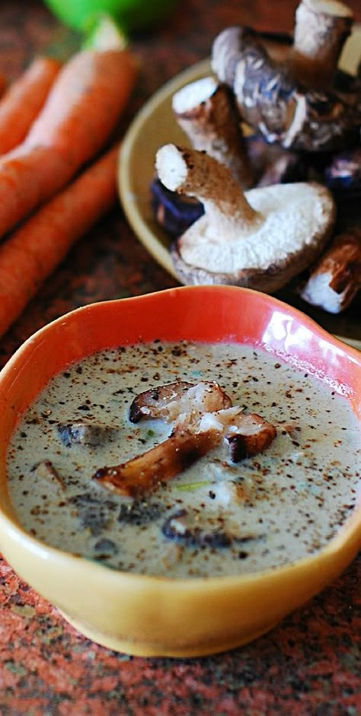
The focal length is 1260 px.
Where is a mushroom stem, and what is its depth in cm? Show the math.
Pixel: (157, 463)
Opposite edges: (105, 487), (221, 435)
Span in pixels = √((221 - 105)² + (487 - 435)²) = 127 px
Actual span ≈ 3.8 cm
Distance = focal length · actual span / span in pixels = 1260 · 3.8 / 127 = 37.7 cm
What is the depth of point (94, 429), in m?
0.391
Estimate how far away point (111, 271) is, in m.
0.557
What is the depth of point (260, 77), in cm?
50.0
